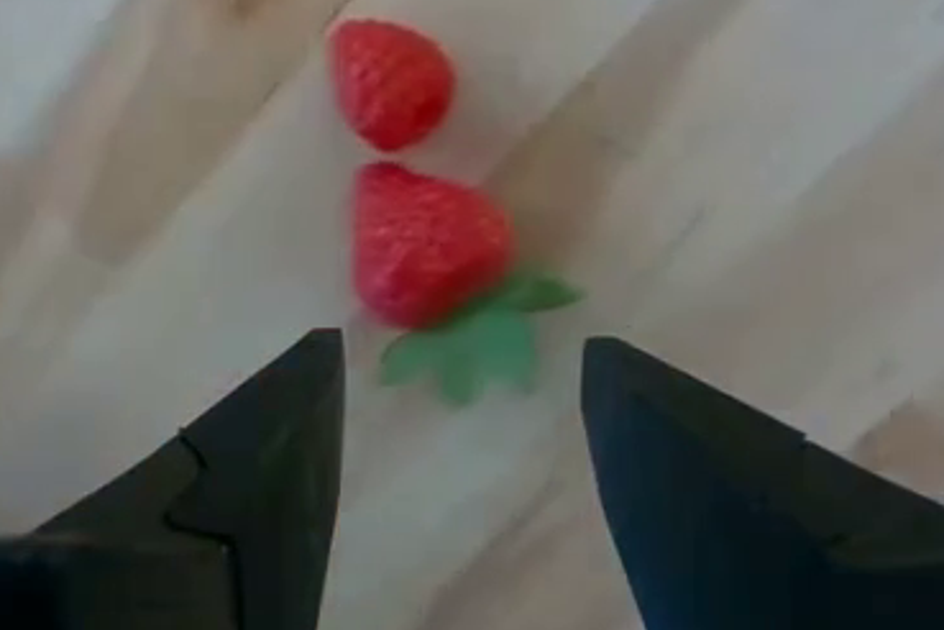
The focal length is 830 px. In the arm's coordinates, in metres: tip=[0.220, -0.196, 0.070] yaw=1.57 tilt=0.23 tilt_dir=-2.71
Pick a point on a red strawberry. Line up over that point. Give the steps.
Red strawberry: at (390, 62)
Where the gripper would land: (468, 291)
Error right in the image ≈ -0.015 m
Error up in the image ≈ 0.042 m
Image right, in the arm's axes = (cos(yaw), sin(yaw)) = (cos(1.57), sin(1.57)) = (0.001, 1.000)
Image up, in the arm's axes = (-sin(yaw), cos(yaw)) = (-1.000, 0.001)
Move = error right · image right + error up · image up = -0.015 · (0.001, 1.000) + 0.042 · (-1.000, 0.001) = (-0.042, -0.015) m
Goal = tip + move = (0.220, -0.196) + (-0.042, -0.015) = (0.178, -0.211) m
Length of the move = √((-0.042)² + (-0.015)²) = 0.045 m
Lined up already (within 0.02 m)? 0.045 ≥ 0.02, so no
